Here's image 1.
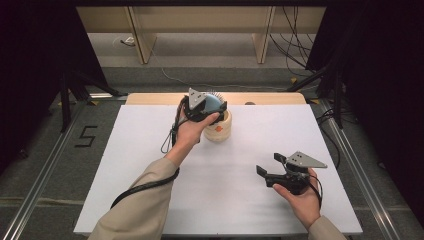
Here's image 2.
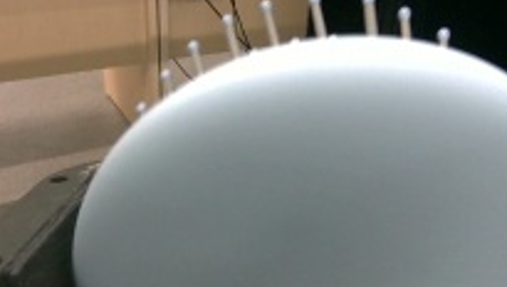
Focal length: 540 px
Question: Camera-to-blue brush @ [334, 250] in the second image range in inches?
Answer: 2.7

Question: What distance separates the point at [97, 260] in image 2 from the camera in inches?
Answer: 3.0

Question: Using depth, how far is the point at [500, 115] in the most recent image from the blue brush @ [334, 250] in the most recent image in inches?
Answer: 1.1

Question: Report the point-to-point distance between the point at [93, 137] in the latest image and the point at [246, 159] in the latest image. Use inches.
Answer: 76.7

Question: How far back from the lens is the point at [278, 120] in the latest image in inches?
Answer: 2.7

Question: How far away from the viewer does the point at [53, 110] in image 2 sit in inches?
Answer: 82.6

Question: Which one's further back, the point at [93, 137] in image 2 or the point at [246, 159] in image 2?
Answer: point at [93, 137] in image 2

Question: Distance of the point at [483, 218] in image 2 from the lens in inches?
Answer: 2.8

